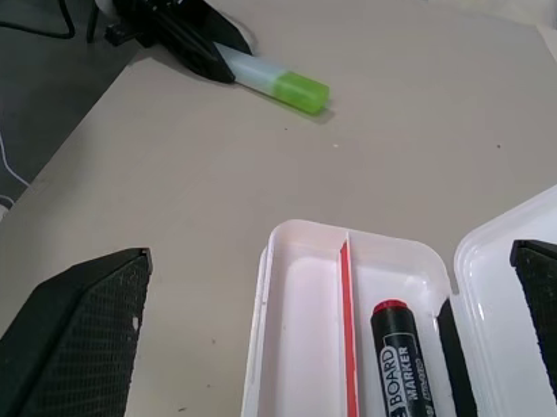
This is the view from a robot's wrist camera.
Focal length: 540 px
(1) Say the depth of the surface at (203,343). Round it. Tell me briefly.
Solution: 23 cm or so.
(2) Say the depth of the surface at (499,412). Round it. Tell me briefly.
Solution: 20 cm or so.
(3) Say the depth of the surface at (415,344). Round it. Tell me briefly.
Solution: 22 cm or so.
